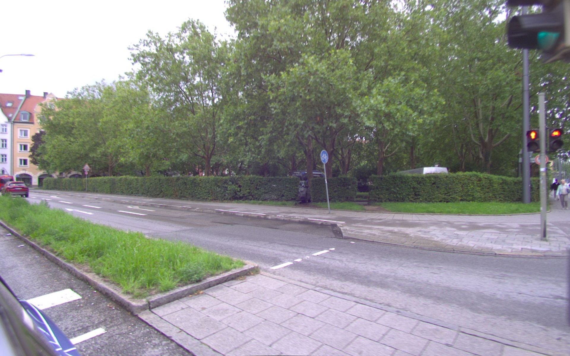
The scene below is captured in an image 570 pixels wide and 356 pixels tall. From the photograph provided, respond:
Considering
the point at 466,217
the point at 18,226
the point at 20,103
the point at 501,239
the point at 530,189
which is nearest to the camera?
the point at 501,239

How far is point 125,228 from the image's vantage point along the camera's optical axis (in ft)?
33.4

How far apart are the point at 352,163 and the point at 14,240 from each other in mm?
48277

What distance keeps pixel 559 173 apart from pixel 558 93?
32.1 metres

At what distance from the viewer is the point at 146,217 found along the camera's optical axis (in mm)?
13957

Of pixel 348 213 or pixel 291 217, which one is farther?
pixel 348 213

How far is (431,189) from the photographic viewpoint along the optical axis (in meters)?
17.5

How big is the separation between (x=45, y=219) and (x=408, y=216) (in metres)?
13.0

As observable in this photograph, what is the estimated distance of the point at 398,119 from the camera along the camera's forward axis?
11363mm

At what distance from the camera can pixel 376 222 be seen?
36.5 ft

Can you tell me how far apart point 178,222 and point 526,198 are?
19.2m

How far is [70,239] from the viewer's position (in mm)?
6507

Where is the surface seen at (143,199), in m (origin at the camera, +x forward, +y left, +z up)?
(26.75, 12.37, -2.01)

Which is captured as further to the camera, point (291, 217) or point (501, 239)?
point (291, 217)

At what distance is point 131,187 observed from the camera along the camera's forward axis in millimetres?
30026

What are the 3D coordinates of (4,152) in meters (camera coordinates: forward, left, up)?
(72.00, 67.00, 5.78)

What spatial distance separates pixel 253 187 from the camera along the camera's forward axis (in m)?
19.8

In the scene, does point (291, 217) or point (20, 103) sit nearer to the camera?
point (291, 217)

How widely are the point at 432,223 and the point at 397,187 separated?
7.51 meters

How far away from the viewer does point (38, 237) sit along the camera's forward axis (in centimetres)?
708

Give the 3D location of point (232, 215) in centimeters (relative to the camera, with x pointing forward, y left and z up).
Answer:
(1443, 235, -181)

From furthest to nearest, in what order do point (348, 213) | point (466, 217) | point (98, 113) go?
point (98, 113)
point (348, 213)
point (466, 217)

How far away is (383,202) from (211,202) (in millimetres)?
11877
